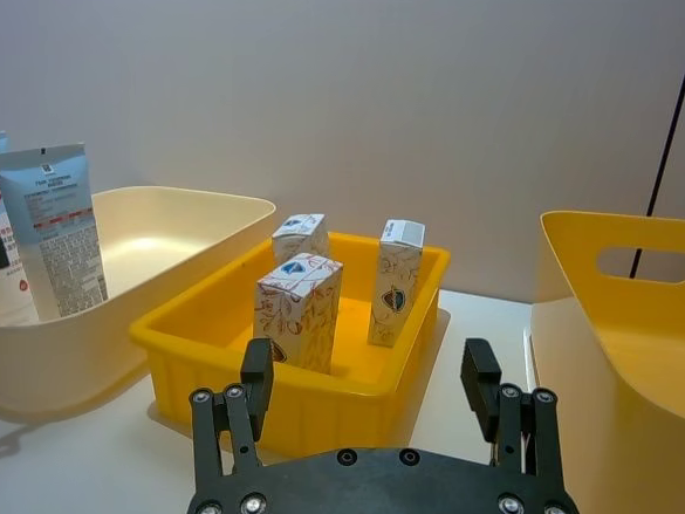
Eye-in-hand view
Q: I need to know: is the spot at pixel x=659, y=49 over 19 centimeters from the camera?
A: yes
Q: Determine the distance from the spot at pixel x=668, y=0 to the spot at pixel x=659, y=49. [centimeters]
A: approximately 3.7 centimeters
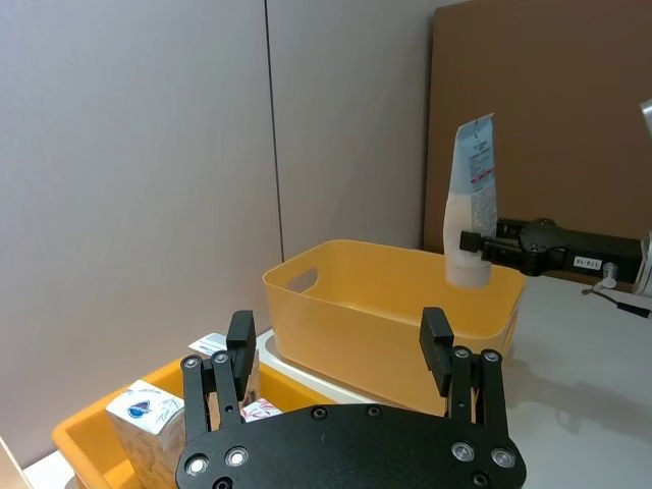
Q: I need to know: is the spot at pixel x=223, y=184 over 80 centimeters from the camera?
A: no
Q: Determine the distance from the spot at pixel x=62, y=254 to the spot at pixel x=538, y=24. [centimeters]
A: approximately 79.0 centimeters
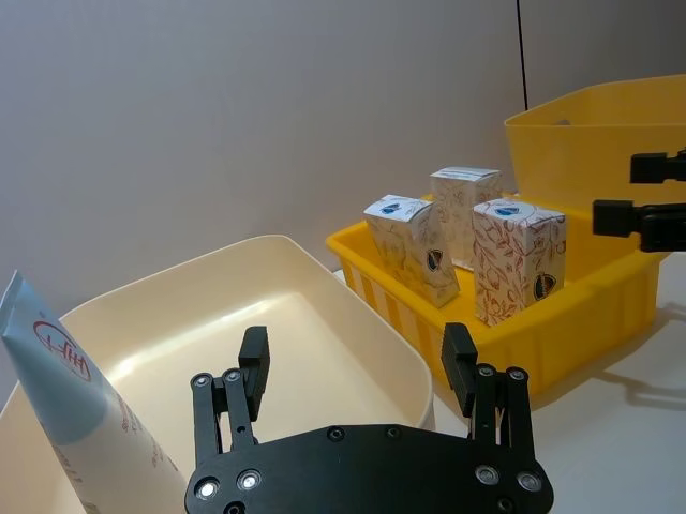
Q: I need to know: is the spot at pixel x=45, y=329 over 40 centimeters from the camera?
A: no
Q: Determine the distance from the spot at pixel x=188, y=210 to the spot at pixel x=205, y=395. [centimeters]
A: approximately 33.0 centimeters
